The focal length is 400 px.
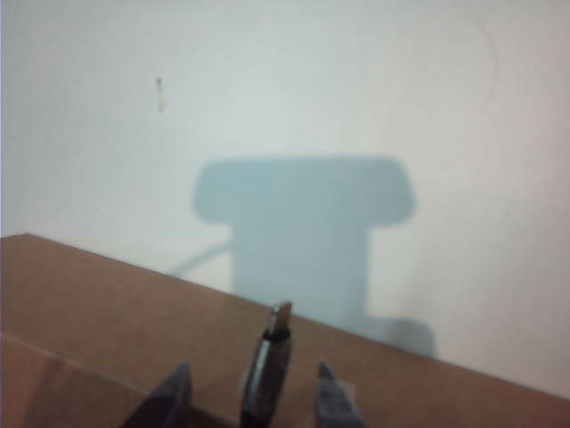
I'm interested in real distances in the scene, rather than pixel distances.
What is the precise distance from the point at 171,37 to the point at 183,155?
46 mm

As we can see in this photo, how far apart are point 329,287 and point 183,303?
0.184 feet

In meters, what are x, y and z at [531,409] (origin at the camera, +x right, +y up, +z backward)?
(0.076, -0.062, -0.129)

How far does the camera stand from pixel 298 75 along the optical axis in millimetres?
149

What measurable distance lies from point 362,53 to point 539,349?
118mm

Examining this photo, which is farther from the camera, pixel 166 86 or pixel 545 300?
pixel 166 86

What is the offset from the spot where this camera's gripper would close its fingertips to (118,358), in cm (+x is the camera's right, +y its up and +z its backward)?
(-4.1, -0.3, -2.2)

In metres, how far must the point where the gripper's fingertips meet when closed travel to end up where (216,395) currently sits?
0.021

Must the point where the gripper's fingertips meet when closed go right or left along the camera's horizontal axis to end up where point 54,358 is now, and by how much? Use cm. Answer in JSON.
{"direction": "left", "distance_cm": 5.8}

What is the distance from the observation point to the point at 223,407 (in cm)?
10.5

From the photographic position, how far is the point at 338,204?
0.495 ft

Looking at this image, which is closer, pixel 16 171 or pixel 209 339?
pixel 209 339

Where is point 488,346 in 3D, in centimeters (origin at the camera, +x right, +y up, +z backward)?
(6.9, -4.6, -14.2)

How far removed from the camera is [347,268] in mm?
153

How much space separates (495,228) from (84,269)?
159 mm

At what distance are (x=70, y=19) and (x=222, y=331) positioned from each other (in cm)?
14.7

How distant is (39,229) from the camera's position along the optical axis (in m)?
0.194

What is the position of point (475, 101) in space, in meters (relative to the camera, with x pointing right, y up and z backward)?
(0.060, 0.037, -0.133)

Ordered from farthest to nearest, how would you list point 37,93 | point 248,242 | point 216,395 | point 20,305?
1. point 37,93
2. point 248,242
3. point 20,305
4. point 216,395

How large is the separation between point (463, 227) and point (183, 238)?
0.361 ft

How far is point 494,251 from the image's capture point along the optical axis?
13.8 centimetres

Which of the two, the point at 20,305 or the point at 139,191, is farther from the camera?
the point at 139,191

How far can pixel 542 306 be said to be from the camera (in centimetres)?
13.6

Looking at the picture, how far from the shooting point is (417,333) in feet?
0.488

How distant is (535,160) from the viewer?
0.131 m

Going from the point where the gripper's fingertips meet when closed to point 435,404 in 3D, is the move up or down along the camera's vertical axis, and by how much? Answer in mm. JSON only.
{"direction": "down", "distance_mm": 20}

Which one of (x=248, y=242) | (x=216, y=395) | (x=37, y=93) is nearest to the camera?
(x=216, y=395)
